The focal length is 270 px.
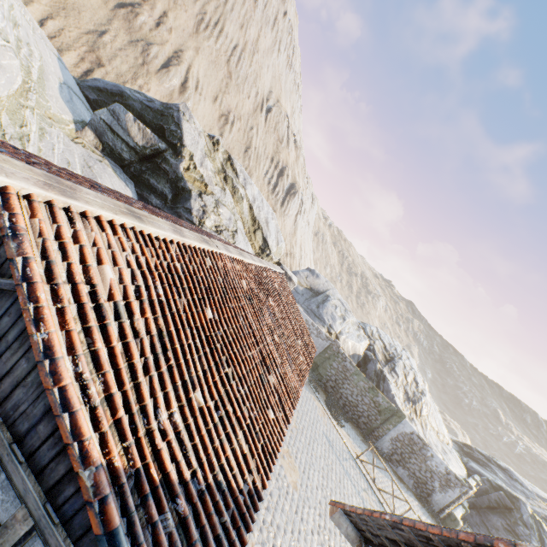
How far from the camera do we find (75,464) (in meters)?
2.01

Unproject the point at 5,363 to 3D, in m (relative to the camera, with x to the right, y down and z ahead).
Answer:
(-2.29, 0.77, 2.34)

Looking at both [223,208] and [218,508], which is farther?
[223,208]

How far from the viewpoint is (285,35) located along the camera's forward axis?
59.4 metres

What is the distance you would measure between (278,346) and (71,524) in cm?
578

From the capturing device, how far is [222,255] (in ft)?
21.8

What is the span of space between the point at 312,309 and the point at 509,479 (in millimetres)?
29585

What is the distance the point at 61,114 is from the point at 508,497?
42.0m

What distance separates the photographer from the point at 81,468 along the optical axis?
2002mm

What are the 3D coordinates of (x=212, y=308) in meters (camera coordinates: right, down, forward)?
(-1.11, 0.63, 4.96)

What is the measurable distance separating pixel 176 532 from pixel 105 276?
2.51 meters

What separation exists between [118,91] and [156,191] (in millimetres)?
7250

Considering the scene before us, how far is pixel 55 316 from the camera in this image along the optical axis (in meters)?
2.30

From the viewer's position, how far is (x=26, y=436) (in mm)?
2246

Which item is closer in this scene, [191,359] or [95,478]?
[95,478]

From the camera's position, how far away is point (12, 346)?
2.34 metres

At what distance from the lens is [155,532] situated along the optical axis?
225 centimetres

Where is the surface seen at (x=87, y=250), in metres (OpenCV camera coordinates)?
(-1.93, -0.24, 2.84)

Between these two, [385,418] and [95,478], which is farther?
[385,418]

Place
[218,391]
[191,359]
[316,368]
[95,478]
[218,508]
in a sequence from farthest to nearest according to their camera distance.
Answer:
[316,368], [218,391], [191,359], [218,508], [95,478]

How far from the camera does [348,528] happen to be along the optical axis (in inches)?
191

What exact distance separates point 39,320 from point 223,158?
60.9ft

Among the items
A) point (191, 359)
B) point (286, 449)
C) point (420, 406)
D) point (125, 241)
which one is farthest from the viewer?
point (420, 406)
